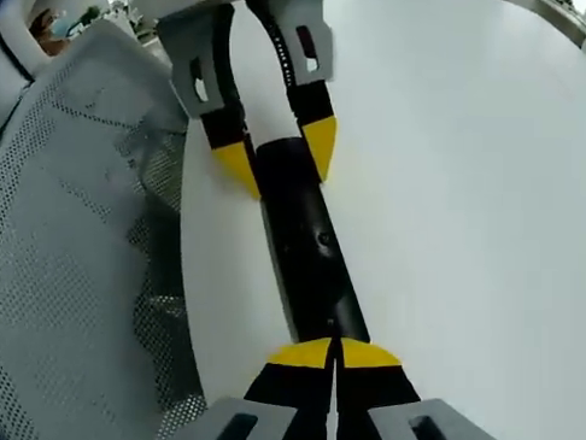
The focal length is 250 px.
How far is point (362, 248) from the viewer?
15.5cm

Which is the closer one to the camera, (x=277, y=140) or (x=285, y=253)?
(x=285, y=253)

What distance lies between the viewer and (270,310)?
0.149m

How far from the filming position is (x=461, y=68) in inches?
8.47

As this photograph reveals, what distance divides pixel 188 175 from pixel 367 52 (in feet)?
0.778

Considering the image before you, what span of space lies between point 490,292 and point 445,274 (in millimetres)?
37

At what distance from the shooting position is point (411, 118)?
191 millimetres

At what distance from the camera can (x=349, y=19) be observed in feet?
0.940

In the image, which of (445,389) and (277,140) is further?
(277,140)

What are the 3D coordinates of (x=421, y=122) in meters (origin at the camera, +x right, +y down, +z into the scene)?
(0.109, -0.086, 0.188)

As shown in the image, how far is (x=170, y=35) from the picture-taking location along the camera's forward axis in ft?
0.331

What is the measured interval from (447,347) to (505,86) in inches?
12.13

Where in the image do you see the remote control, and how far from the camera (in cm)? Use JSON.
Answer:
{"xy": [306, 250], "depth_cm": 15.2}

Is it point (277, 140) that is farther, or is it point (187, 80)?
point (277, 140)

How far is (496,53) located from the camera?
8.96 inches

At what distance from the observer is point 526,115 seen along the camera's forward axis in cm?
17.6

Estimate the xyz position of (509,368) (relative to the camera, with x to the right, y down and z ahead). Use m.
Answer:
(0.139, 0.104, 0.101)

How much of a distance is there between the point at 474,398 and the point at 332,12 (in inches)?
19.71
